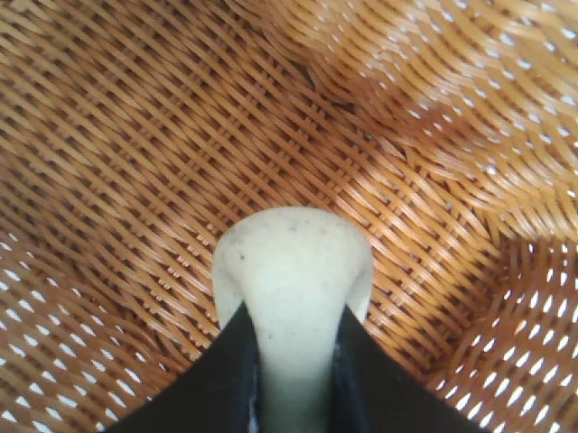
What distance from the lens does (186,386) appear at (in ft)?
0.251

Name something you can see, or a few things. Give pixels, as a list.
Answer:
- woven basket floor (136, 135)
- pastry (293, 257)
